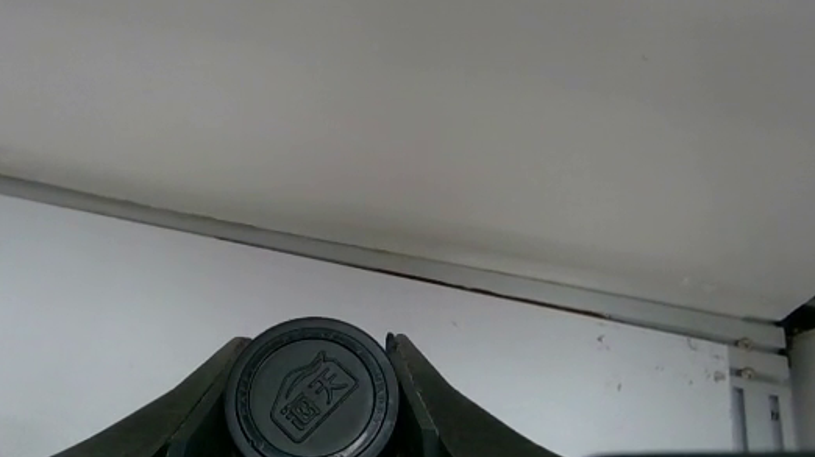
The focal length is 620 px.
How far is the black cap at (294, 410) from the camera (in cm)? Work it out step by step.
Actual size ≈ 2.9 cm
Opposite edges: (227, 414), (397, 405)
Size in the image = sqrt((397 - 227)^2 + (414 - 405)^2) = 170 px
Depth = focal length * actual size / size in the image = 620 * 2.9 / 170 = 10.6 cm
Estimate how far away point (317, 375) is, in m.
0.105
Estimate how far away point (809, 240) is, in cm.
46.2
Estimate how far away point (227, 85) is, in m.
0.462
